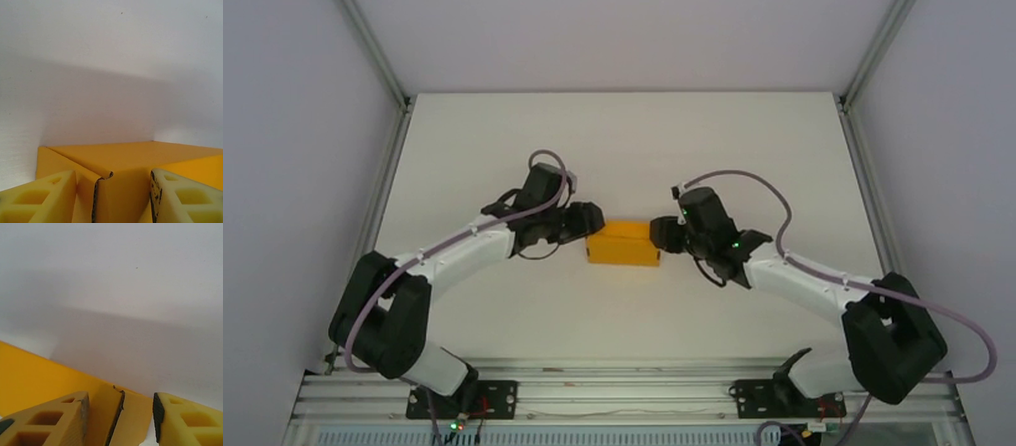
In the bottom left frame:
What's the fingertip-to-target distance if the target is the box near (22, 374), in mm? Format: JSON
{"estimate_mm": 78}
